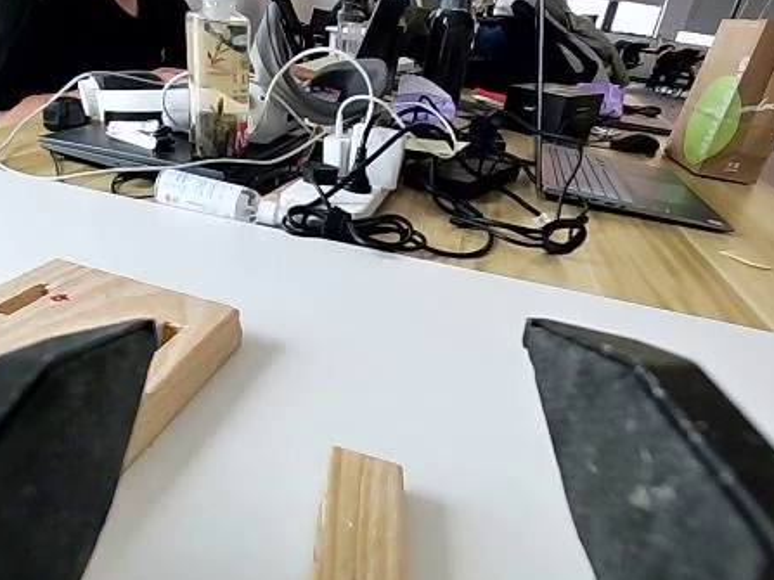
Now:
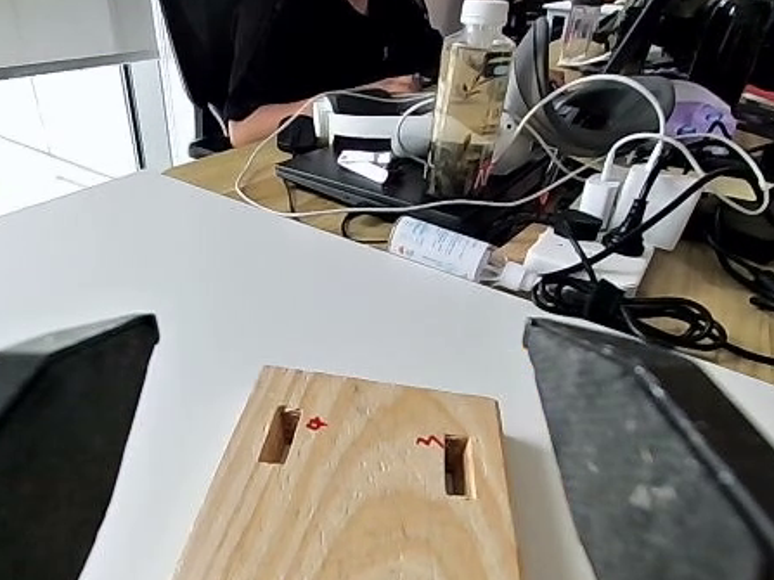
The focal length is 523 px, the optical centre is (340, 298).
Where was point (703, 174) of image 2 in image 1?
[404, 126]
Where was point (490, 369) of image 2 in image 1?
[238, 272]
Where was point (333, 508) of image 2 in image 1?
hidden
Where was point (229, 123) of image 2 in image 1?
out of view
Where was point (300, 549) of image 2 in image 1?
hidden
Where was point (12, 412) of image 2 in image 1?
on the gripper
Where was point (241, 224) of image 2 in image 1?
out of view
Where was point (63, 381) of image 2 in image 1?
on the gripper
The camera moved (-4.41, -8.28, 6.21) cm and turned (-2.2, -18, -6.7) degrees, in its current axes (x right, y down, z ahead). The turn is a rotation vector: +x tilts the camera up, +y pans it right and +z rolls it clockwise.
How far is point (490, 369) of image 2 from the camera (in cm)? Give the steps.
In image 1: (238, 272)
Lens distortion: small
Without the rotation = (238, 272) rotated by (2.2, 18, 6.7) degrees = (408, 250)
Parallax in y = 250 - 369 = -119 px
Pixels from centre = 250 - 298 = -48 px
Depth = (focal length × move down - pixels from centre × move ahead) / parallax = (523 × (-8.28) - (-48) × 6.21) / (-119) = (-4330.44 - (-298.08)) / (-119) = -4032.36 / (-119) = 33.9 cm
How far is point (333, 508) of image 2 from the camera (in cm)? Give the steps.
In image 1: hidden, so can't triangulate
Depth by eye ≈ 21.6 cm
